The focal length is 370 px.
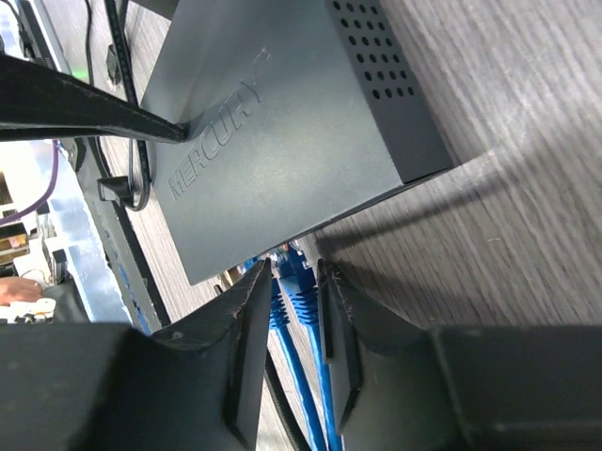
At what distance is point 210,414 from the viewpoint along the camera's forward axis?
0.203 feet

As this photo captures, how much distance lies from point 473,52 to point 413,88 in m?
0.017

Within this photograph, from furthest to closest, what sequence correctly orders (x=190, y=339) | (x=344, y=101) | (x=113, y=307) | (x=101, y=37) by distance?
(x=113, y=307) > (x=101, y=37) > (x=344, y=101) > (x=190, y=339)

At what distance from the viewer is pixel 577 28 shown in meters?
0.074

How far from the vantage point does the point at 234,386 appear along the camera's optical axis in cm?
7.1

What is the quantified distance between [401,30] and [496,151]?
0.042m

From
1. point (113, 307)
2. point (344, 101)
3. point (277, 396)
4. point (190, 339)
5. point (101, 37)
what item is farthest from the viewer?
point (113, 307)

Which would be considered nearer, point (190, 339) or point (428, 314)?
point (190, 339)

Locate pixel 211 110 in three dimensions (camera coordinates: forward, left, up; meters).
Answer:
(0.140, 0.035, 0.044)

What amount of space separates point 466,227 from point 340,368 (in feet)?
0.175

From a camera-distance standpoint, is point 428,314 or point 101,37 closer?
point 428,314

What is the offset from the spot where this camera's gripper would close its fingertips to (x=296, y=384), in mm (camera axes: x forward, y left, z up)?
(12, 0, -52)

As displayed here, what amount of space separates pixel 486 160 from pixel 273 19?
0.227 feet

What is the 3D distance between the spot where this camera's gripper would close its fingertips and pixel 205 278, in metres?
0.064

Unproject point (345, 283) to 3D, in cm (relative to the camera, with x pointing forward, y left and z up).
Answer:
(11.4, -1.3, -1.8)

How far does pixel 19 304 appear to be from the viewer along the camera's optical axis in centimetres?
87.1

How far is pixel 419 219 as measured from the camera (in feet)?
0.372

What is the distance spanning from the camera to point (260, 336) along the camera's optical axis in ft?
0.360

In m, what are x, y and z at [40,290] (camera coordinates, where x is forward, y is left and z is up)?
(0.905, 0.650, -0.163)

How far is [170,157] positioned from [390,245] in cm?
11.8

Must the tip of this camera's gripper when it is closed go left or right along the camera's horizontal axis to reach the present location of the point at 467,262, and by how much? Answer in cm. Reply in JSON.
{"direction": "right", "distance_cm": 5.0}

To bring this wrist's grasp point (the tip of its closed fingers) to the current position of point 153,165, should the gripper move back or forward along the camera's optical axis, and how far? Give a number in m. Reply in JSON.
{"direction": "forward", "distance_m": 0.052}

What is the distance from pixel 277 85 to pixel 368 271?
72 millimetres

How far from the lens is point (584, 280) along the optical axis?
85mm

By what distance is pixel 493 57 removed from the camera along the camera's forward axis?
0.086 metres

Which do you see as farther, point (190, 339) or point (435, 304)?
point (435, 304)

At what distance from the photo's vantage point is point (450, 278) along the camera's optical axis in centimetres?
11.1
